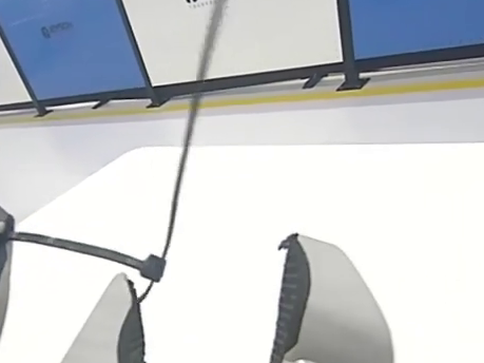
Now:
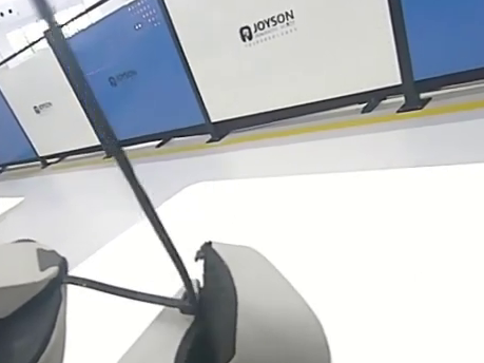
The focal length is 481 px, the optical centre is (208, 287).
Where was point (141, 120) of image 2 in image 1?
[77, 78]
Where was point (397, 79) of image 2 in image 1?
[338, 57]
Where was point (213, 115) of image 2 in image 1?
[154, 78]
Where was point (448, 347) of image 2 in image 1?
[402, 330]
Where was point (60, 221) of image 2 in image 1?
out of view
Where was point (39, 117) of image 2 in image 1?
out of view
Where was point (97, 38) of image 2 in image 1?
out of view
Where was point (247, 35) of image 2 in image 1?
out of view
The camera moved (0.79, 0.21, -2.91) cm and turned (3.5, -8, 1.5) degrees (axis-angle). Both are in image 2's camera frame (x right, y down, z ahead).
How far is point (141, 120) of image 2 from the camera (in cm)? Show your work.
Same point in image 1: (77, 78)
Lens distortion: small
Corrected for the turn = (77, 78) rotated by (-3.5, 8, -1.5) degrees = (144, 120)
Parallax in x = 144 - 141 = 3 px, too small to triangulate
Estimated depth ~ 360.8 cm
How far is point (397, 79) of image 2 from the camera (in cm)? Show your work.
Same point in image 1: (338, 57)
Lens distortion: small
Corrected for the turn = (338, 57) rotated by (-3.5, 8, -1.5) degrees = (403, 78)
Parallax in x = 403 - 397 = 6 px, too small to triangulate
Estimated depth ~ 232.3 cm
